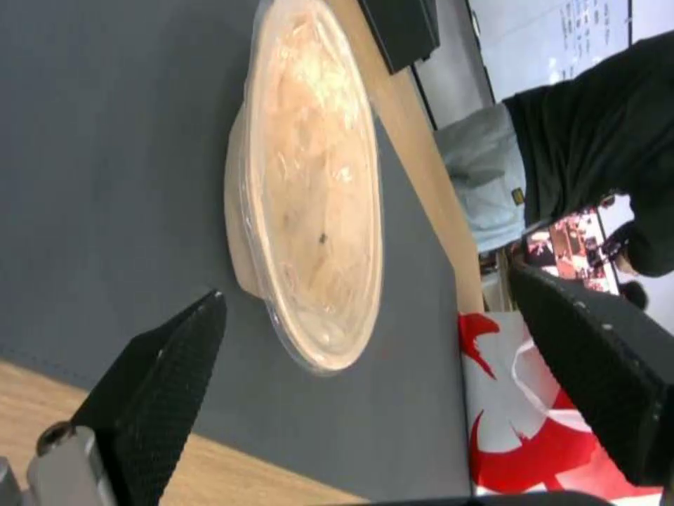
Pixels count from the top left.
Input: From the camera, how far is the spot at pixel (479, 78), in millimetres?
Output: Approx. 2671 millimetres
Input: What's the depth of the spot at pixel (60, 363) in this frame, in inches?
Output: Approx. 5.3 inches
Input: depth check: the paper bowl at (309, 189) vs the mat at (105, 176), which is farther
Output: The paper bowl
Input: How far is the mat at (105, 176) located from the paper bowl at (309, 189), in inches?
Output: Approx. 5.4 inches
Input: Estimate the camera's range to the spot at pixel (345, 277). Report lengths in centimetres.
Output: Approx. 25.2 centimetres
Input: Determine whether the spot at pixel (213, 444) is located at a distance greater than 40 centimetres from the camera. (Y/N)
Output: N
